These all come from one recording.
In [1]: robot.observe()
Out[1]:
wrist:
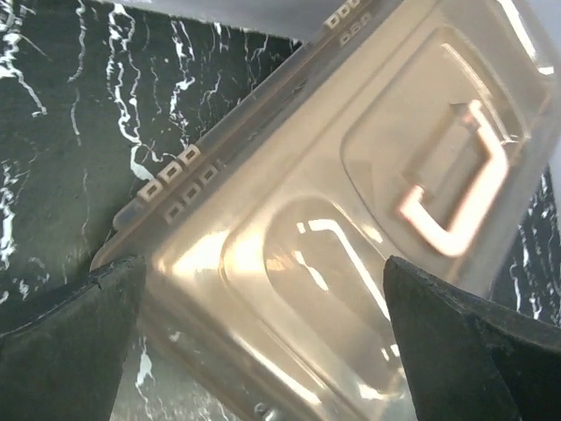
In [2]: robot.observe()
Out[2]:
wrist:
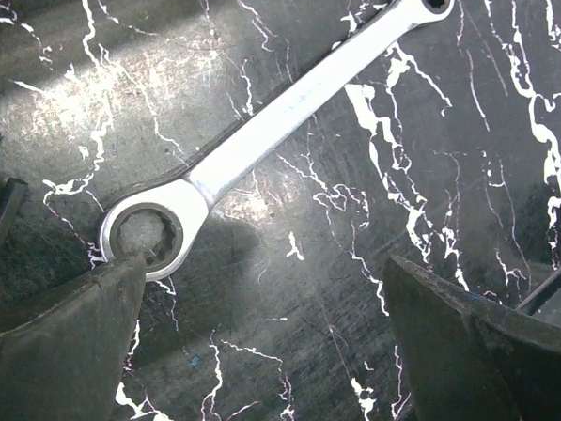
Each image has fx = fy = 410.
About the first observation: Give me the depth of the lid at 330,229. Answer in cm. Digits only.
23.0
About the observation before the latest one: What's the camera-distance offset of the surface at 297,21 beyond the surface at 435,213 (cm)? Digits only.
20.8
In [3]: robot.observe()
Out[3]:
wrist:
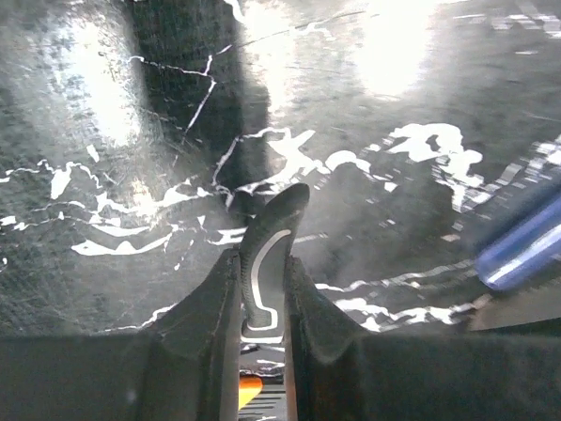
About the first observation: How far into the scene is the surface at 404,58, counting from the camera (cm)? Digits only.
28.0
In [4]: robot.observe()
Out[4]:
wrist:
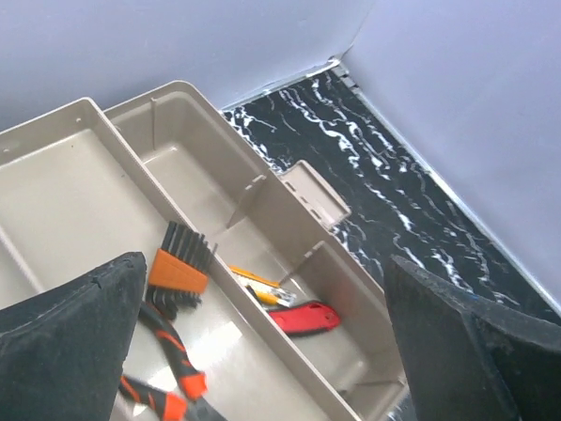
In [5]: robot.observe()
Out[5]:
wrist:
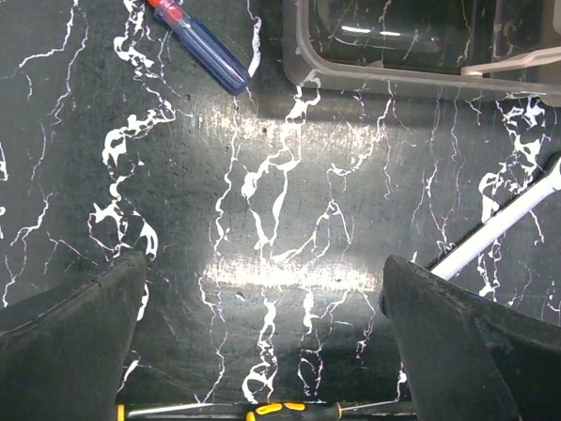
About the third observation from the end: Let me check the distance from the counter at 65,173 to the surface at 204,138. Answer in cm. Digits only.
4.5
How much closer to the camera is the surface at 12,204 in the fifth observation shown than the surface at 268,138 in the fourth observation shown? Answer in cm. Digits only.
34.3
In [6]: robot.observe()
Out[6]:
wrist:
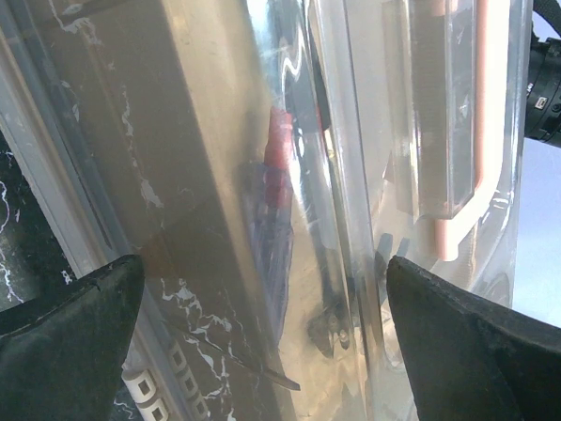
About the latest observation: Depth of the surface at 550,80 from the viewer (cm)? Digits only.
25.8
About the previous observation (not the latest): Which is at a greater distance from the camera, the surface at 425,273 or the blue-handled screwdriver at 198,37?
blue-handled screwdriver at 198,37
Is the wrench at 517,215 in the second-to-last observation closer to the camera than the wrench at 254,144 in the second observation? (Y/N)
N
